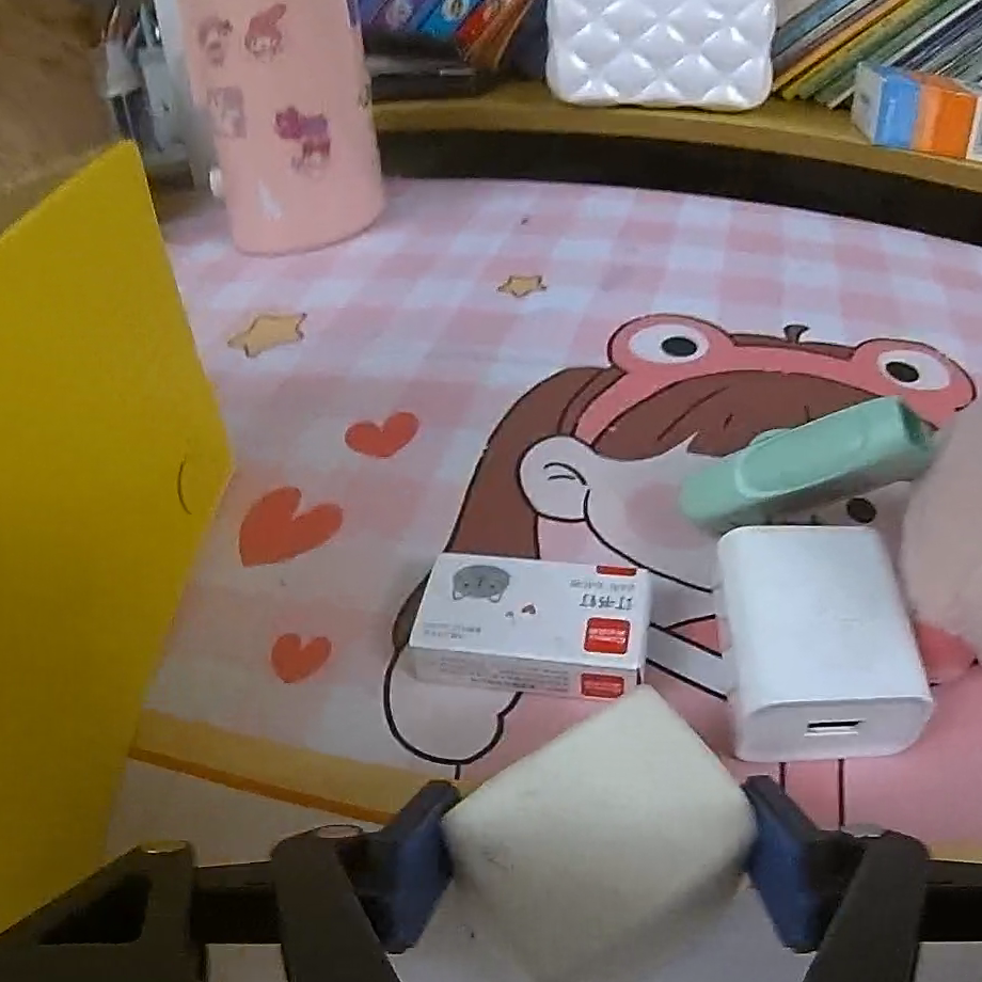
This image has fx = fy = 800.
Which direction, left or right, should a viewer glance to move from the white foam block near (598, 833) over to the white charger in this picture?
Answer:
right
Pulling the white charger to centre it in the picture: is the leading edge its right or left side?
Answer:
left
If the mint green stapler were pushed sideways until it fit snugly against the white foam block near (598, 833), which way would it travel in the photo, right or left?
Answer:
left
